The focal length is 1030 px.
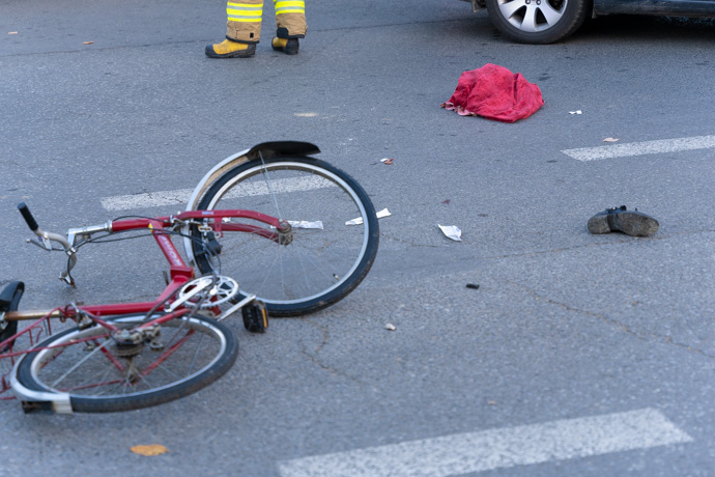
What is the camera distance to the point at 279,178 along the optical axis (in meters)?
4.92

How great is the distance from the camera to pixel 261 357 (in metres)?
3.67

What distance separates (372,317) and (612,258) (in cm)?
117

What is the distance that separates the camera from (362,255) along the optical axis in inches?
158

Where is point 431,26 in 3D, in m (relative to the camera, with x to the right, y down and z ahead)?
(0.64, -1.82, 8.82)

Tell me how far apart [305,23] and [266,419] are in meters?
5.17

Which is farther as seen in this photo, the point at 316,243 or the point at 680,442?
the point at 316,243

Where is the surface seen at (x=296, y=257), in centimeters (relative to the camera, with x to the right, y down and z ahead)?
(-26, 8, 442)

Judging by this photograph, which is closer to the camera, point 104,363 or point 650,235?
point 104,363

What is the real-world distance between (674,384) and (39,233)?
2.38 metres

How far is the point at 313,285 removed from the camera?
4.24 m

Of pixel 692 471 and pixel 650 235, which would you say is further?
pixel 650 235

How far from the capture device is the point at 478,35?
8452mm

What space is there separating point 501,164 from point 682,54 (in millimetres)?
2857

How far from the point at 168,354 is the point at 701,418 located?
1744 mm

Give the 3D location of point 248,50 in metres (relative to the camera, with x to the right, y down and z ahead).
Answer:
(-0.84, -1.44, 7.85)

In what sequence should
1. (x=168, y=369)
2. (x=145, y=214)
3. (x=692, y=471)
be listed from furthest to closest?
(x=145, y=214) > (x=168, y=369) > (x=692, y=471)

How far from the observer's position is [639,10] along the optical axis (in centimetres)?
787

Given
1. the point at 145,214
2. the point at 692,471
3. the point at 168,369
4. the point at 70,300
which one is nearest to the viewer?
the point at 692,471

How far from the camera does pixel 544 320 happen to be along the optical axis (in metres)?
3.90

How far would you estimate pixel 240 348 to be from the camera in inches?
147

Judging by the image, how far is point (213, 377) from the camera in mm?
3244

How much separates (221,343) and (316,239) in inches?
50.2
